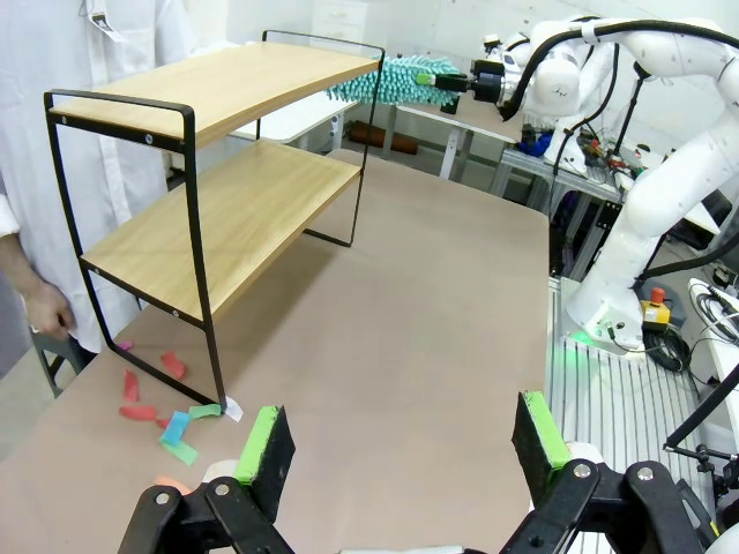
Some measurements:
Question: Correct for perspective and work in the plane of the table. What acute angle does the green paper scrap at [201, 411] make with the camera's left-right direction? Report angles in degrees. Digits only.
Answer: 21

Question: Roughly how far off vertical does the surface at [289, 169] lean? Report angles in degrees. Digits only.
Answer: 90

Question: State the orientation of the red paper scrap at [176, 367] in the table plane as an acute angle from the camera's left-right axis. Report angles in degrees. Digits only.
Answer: 36

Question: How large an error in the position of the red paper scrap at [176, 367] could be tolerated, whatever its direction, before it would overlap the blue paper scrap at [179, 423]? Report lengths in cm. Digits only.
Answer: 6

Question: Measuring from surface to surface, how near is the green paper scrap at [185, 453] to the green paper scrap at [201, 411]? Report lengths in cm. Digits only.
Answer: 4

